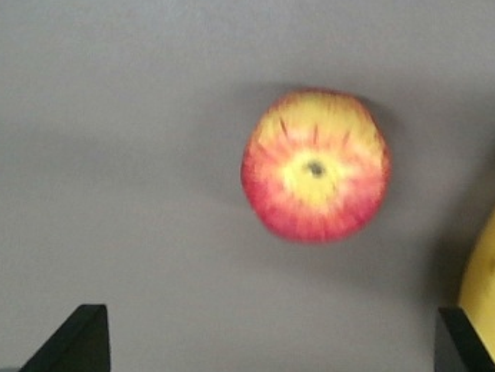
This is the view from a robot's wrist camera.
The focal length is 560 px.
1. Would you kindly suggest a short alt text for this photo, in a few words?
Red and yellow apple on gray surface
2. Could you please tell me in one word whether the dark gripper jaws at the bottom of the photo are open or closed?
Open
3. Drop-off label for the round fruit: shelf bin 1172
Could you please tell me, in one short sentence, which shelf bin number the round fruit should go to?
The round fruit should go to shelf bin 1172.
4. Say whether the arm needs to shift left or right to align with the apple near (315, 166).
right
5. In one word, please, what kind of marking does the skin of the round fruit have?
Streaks
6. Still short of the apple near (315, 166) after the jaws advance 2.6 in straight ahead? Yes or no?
yes
